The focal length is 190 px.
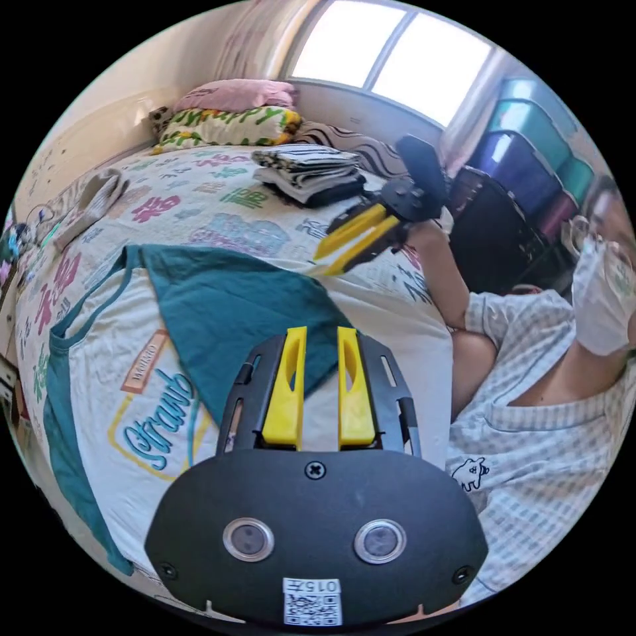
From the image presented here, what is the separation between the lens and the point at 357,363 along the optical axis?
0.091 m

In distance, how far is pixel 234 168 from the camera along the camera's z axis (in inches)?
16.58

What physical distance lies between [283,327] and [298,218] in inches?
10.10

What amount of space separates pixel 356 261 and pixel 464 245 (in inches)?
33.03

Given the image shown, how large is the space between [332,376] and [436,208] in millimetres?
251

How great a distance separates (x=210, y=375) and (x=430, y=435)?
0.274m

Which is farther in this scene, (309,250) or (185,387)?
(309,250)

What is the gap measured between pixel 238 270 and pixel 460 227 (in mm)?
961

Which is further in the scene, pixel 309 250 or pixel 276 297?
pixel 309 250

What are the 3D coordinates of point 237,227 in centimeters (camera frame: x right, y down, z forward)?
(-14.9, -17.2, 28.6)

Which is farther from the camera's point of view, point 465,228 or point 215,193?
point 465,228

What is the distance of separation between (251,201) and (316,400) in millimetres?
405

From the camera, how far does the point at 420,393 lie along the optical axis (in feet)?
0.730

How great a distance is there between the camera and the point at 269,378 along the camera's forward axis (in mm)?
81

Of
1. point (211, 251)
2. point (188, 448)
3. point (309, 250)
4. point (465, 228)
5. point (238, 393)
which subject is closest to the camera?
point (238, 393)

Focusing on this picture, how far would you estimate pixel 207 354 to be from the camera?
0.568 feet

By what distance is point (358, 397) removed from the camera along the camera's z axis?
74mm

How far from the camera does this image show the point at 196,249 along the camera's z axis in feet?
0.730

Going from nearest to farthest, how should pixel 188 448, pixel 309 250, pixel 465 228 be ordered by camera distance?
pixel 188 448 < pixel 309 250 < pixel 465 228

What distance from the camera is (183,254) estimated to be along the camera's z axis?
21.6 cm

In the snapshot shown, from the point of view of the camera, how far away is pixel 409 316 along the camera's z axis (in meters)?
0.284

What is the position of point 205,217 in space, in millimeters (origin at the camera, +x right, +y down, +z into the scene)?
(-223, -205, 283)

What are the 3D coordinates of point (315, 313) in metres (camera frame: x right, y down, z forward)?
(-0.008, -0.014, 0.234)
